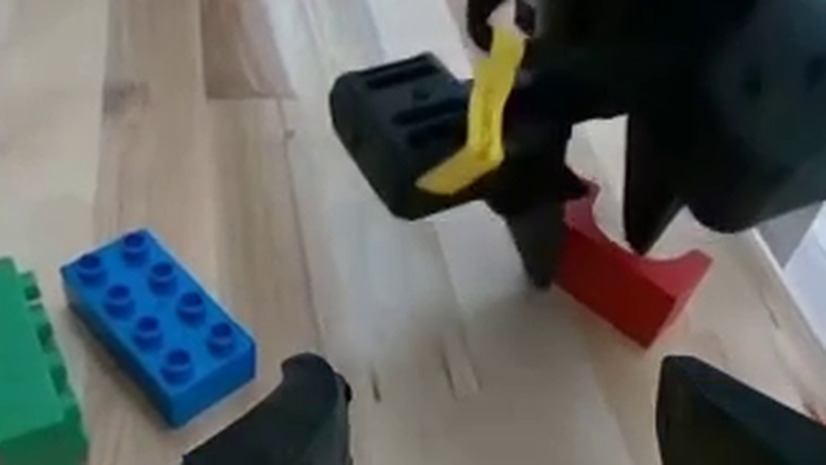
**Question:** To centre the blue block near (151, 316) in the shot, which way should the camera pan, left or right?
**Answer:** left

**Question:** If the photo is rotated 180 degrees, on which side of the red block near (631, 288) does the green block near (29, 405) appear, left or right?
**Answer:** right

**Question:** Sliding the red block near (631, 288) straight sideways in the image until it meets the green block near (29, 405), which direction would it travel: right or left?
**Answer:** left

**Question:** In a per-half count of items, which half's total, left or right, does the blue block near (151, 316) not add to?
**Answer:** right

